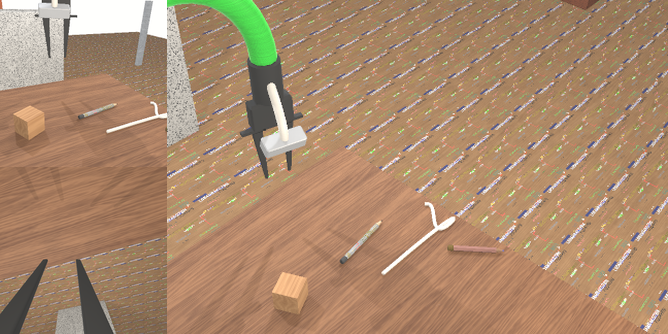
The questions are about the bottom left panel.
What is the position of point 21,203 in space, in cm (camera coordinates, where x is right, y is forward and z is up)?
(-12.1, 18.2, 9.3)

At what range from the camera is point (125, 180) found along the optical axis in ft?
0.630

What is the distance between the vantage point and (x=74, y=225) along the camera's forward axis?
21.2 centimetres

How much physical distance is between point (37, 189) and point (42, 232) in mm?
80

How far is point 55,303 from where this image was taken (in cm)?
127.4

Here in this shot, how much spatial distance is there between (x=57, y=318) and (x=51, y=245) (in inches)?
52.97

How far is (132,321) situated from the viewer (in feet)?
5.158

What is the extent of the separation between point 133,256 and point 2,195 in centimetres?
117.1

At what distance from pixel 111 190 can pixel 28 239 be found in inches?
7.79

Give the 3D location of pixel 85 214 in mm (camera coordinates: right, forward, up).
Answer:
(4, 206, 74)

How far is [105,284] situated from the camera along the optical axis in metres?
1.227

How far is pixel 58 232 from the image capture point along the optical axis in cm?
21.3

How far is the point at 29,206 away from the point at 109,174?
0.162 m

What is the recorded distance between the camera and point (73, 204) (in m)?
0.196

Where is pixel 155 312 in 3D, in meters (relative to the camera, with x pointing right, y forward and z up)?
(1.000, 1.521, -0.864)

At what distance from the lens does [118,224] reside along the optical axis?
0.224 metres

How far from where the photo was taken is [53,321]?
1.418m
